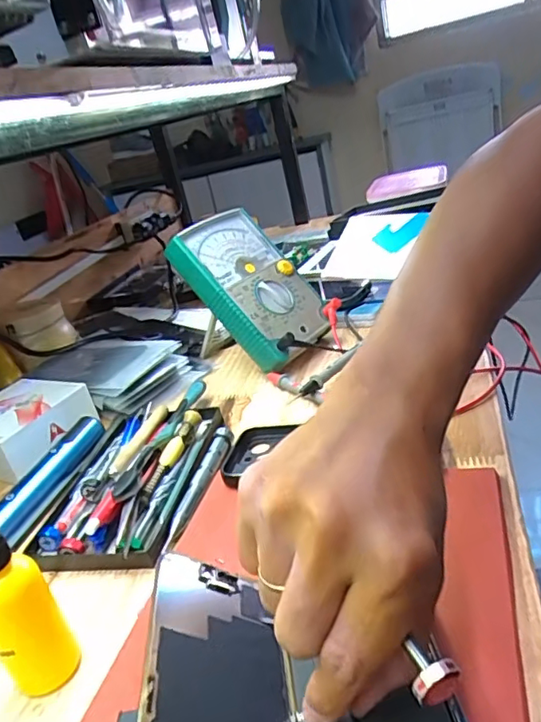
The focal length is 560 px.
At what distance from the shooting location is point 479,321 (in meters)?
0.294

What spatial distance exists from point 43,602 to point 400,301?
235 millimetres

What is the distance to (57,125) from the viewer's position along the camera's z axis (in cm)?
41.9

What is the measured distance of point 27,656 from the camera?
275 mm

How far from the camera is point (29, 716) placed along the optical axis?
27.8 centimetres

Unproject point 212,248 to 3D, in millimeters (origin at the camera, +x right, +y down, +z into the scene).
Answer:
(-60, -116, 573)

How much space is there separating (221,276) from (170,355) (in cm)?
9.6

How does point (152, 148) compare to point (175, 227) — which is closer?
point (175, 227)

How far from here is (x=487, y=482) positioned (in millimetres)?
345

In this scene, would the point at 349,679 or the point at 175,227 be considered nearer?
the point at 349,679

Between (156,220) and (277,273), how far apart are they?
0.532m

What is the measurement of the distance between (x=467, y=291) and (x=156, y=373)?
33.8 cm

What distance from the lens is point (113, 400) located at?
0.524m

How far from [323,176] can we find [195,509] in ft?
7.049

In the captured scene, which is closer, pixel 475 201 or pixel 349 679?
pixel 349 679

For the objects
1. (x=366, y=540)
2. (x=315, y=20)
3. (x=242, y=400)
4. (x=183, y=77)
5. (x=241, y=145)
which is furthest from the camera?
(x=241, y=145)

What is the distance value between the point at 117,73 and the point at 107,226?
1.753 ft

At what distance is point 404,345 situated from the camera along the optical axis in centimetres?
26.8

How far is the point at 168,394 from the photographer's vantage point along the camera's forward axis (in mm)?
562

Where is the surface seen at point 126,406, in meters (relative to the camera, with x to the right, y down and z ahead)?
(-0.139, 0.044, 0.535)

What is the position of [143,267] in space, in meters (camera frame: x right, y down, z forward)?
(-0.250, -0.183, 1.093)

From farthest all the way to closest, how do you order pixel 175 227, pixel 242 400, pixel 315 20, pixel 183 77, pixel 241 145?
pixel 241 145
pixel 315 20
pixel 175 227
pixel 183 77
pixel 242 400

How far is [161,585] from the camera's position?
252 mm
